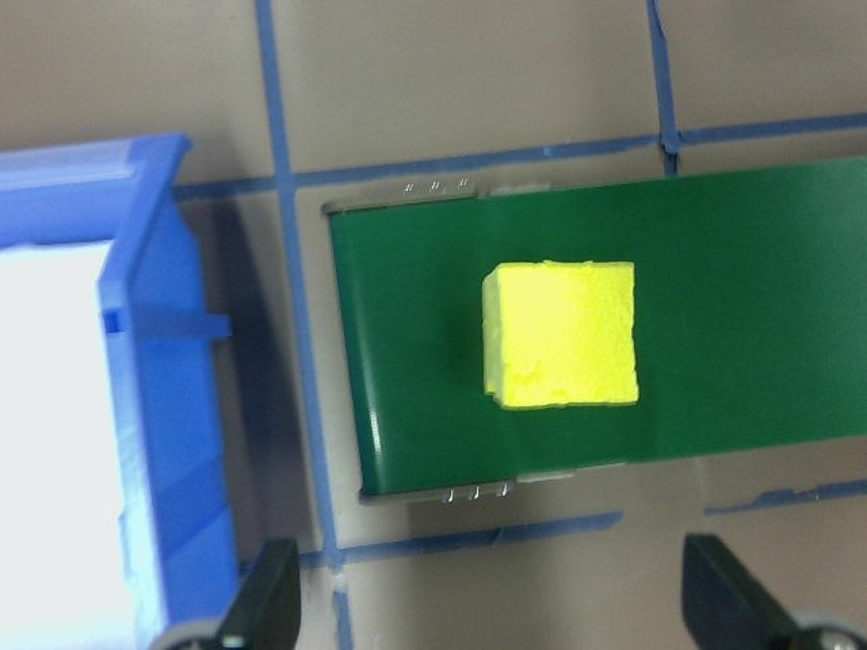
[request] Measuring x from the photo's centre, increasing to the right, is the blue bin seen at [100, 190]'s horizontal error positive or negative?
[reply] negative
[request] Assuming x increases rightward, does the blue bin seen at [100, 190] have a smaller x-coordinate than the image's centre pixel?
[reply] yes
